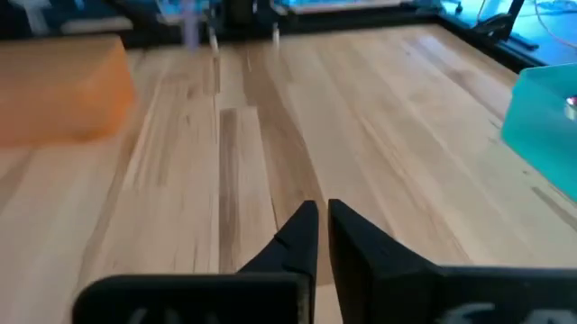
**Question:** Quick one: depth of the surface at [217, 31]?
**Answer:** About 503 millimeters

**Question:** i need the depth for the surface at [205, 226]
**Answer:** About 233 millimeters

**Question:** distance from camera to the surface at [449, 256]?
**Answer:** About 209 millimeters

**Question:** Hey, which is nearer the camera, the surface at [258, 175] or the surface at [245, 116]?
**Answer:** The surface at [258, 175]

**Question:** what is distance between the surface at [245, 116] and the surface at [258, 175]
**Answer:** About 99 millimeters

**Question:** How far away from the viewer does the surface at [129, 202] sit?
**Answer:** About 252 millimeters

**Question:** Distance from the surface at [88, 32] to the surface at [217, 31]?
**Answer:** About 235 millimeters

